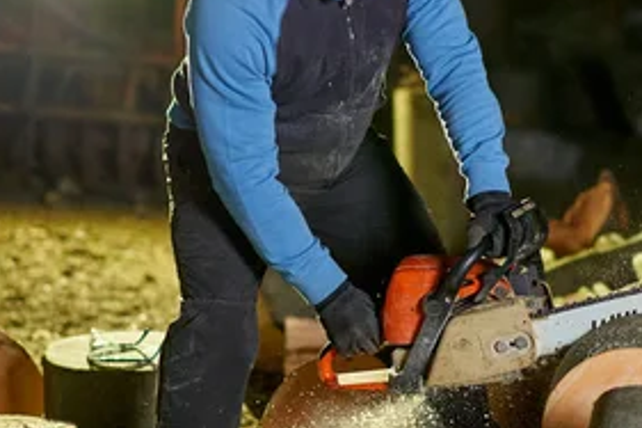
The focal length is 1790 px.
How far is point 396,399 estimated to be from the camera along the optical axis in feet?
16.7

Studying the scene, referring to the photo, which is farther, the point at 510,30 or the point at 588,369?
the point at 510,30

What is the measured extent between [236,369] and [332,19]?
3.21 ft

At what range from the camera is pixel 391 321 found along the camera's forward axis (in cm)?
440

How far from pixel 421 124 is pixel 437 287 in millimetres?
5390

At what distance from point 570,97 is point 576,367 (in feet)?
28.6

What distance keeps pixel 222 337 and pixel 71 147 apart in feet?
24.7

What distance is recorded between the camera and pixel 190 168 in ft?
15.5

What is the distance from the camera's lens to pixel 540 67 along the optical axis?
13.4 metres

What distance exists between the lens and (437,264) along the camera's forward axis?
439 centimetres

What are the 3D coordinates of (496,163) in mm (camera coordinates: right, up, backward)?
(468, 134, -4752)

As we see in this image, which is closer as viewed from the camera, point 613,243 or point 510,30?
point 613,243

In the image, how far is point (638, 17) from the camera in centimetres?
1366

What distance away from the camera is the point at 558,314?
4.62 metres

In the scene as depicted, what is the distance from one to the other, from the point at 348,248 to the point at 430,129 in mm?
4878

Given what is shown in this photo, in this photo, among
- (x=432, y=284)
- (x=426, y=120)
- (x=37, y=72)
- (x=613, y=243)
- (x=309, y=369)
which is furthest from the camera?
(x=37, y=72)

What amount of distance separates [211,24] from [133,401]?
168 centimetres

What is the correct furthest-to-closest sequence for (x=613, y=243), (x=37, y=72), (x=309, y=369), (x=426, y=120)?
1. (x=37, y=72)
2. (x=426, y=120)
3. (x=613, y=243)
4. (x=309, y=369)

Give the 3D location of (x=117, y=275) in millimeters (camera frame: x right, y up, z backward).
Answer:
(-1045, -317, -9328)

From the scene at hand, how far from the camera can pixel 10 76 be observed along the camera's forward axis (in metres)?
12.8

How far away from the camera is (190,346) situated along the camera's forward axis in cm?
473

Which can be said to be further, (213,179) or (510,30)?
(510,30)

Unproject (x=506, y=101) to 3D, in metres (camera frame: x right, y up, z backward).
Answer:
(1.28, 0.78, -12.35)
